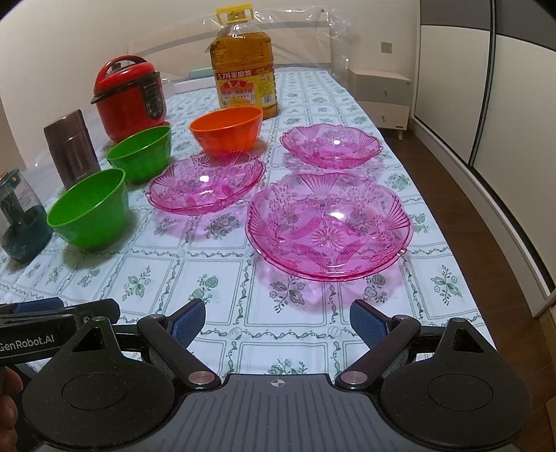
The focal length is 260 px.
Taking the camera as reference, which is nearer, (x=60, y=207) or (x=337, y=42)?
(x=60, y=207)

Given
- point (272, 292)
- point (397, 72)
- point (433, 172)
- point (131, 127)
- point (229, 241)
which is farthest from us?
point (397, 72)

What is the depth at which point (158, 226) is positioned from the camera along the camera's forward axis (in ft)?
1.154

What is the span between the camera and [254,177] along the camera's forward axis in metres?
0.370

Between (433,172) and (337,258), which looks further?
(433,172)

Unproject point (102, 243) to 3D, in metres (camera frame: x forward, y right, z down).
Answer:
(0.333, -0.266, 0.004)

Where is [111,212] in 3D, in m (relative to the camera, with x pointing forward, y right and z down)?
(0.303, -0.227, -0.038)

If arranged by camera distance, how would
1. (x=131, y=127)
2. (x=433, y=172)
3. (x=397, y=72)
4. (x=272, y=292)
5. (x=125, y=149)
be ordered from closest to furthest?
(x=272, y=292)
(x=125, y=149)
(x=131, y=127)
(x=433, y=172)
(x=397, y=72)

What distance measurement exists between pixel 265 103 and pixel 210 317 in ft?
1.978

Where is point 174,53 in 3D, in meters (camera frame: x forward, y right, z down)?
(1.526, -0.798, -1.462)

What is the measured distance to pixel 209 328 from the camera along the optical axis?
0.232 m

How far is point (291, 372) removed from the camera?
196 mm

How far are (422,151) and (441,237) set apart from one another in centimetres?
163.1

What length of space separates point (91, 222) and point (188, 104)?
0.837 m

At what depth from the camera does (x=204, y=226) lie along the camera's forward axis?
13.42 inches

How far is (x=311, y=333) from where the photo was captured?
219 mm

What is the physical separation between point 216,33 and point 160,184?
181.3cm

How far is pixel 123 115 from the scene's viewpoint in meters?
0.578

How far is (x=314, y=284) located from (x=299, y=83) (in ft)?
3.494

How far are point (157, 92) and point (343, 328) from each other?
0.767m

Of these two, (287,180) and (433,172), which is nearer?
(287,180)

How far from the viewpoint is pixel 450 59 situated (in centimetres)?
104.1

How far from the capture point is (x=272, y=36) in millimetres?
1435
